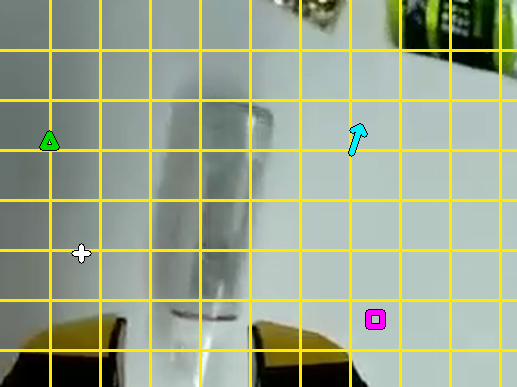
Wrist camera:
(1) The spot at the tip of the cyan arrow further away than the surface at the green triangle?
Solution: Yep.
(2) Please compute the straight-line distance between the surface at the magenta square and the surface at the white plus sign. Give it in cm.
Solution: roughly 15 centimeters
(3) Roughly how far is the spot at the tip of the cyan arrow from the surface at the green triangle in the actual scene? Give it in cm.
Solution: It's about 14 centimeters.
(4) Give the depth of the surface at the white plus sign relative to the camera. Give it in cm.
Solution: 16 centimeters, roughly.
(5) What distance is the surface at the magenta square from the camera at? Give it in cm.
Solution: Close to 21 centimeters.
